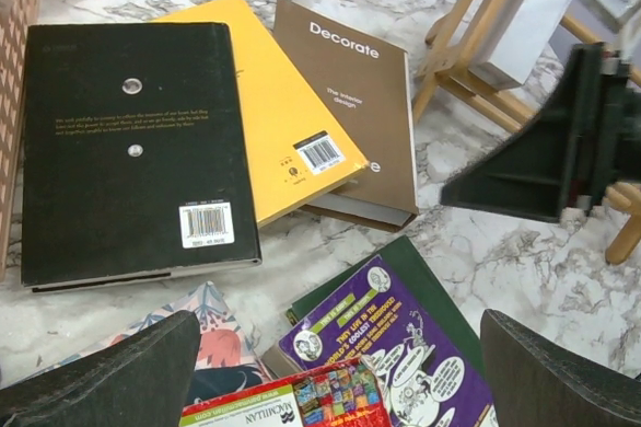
Does nudging the yellow book near <306, 159> on its left side, as the camera sees it, move it farther or closer, relative to the black book near <139, 197>?

farther

If the black book near <139, 197> gets towed away from the middle of the image, which side goes first, left or right?

left

